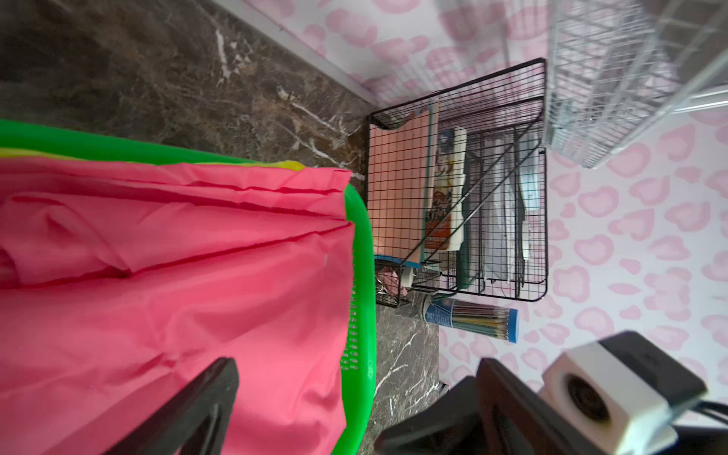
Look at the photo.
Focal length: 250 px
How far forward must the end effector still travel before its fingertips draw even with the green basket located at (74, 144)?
40 mm
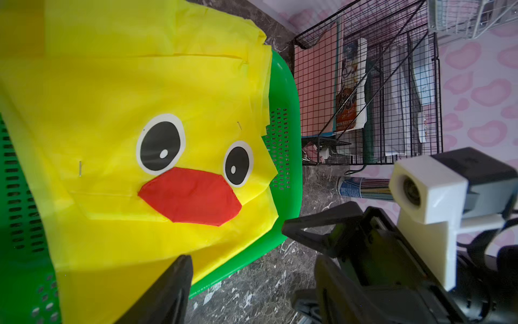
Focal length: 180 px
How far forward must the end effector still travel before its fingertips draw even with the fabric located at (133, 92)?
100 mm
